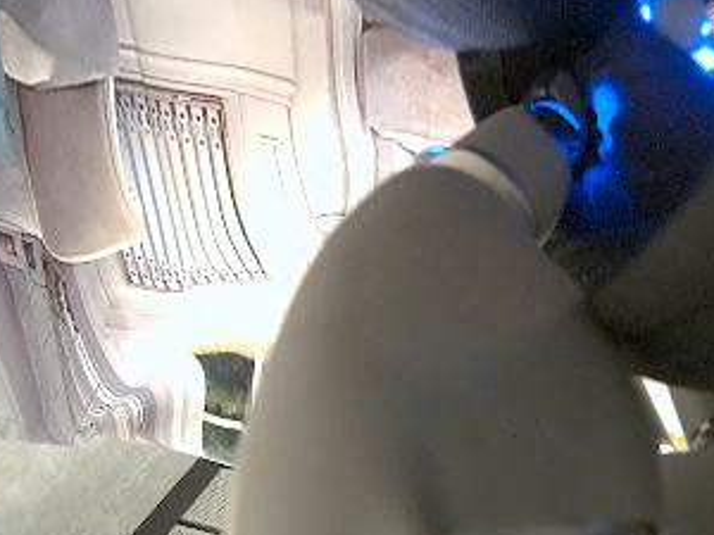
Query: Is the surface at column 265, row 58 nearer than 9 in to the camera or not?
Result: No.
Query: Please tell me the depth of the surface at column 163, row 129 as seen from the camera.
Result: 50.8 cm.
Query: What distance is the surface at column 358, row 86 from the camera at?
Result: 41.8 cm.
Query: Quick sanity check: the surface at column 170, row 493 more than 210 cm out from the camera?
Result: No.
